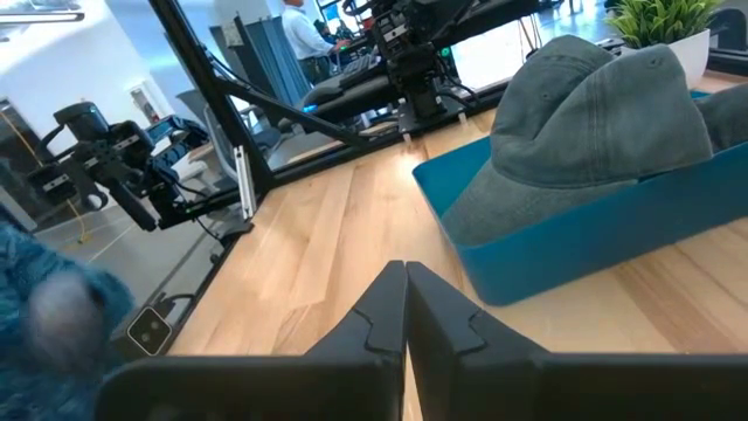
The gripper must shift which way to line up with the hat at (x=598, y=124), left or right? Should be right.
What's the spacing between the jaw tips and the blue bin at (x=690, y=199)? 27.2 centimetres.
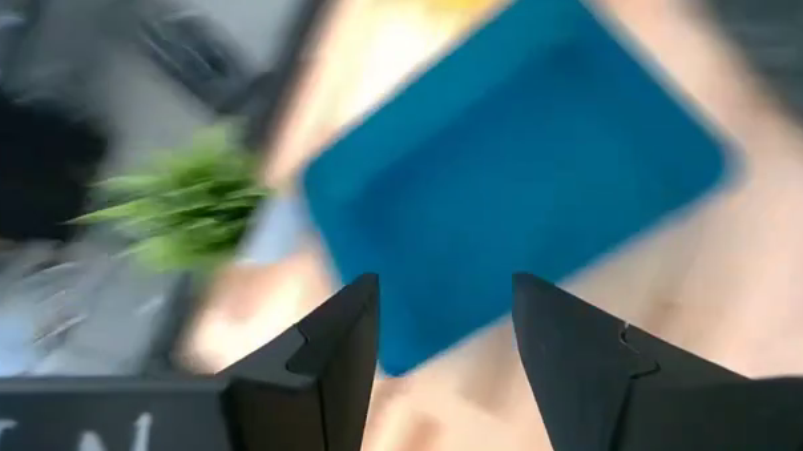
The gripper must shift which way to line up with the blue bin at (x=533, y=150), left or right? Should be right.
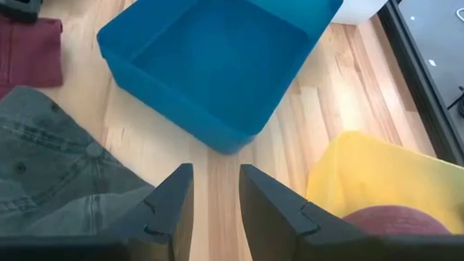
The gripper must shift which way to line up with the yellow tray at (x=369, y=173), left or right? Should be right.
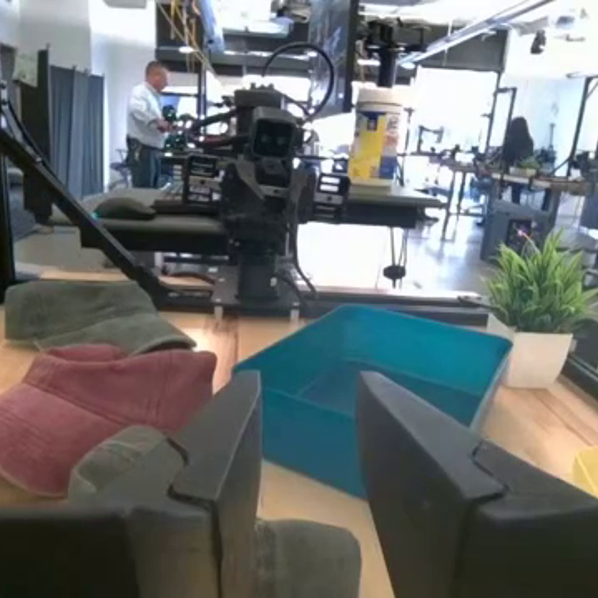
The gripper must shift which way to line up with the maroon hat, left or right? Should be left.
